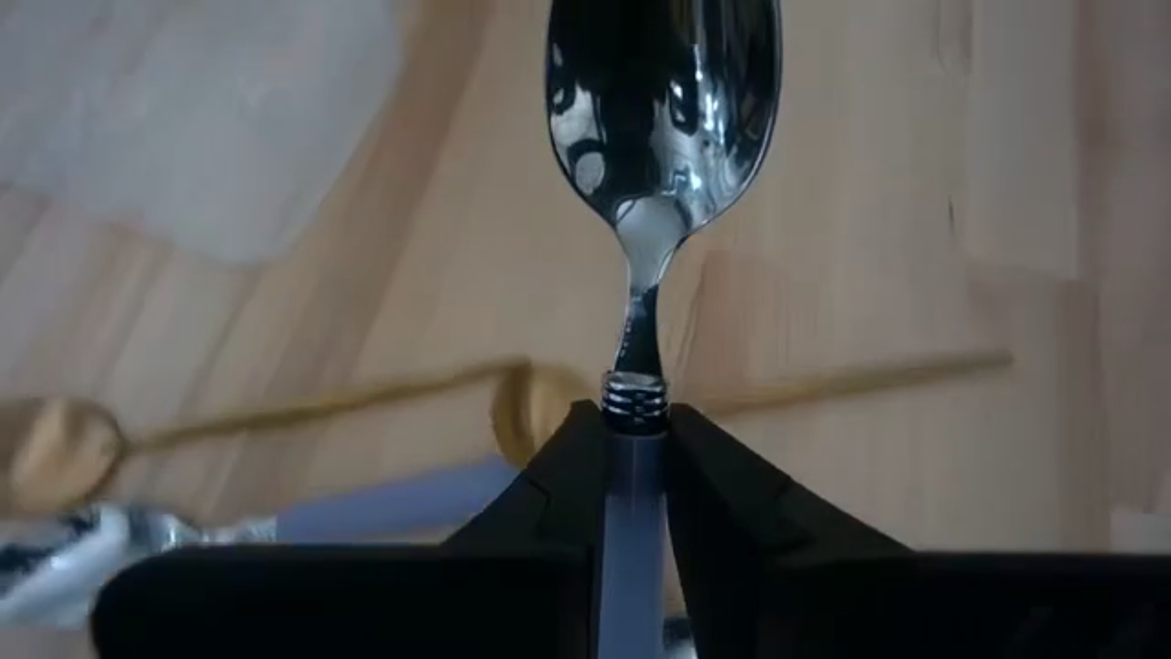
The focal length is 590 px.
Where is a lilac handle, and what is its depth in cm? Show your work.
Pixel: (425, 502)
Edge pixels: (391, 484), (403, 532)
Size in the image = √((403 − 391)² + (532 − 484)²) = 49 px
True size ≈ 1.5 cm
Depth = focal length × true size / size in the image = 590 × 1.5 / 49 = 18.1 cm
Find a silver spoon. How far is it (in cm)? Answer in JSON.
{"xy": [661, 64], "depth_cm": 8.6}
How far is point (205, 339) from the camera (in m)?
0.209
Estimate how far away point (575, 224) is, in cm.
22.5
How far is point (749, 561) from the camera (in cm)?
6.4
